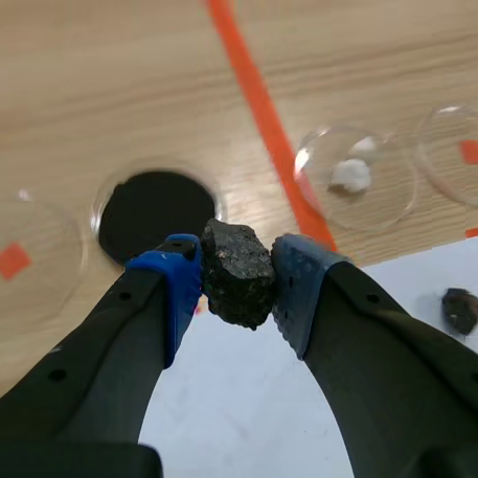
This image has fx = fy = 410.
Q: What is the length of the dark rough mineral at its widest or tallest, whichever is longer? Roughly is fine.
A: 40 mm
Q: Find the true width of the dark rough mineral. Roughly is fine.
A: 26 mm
Q: What depth does the camera see the white paper at? Roughly is fine.
A: 234 mm
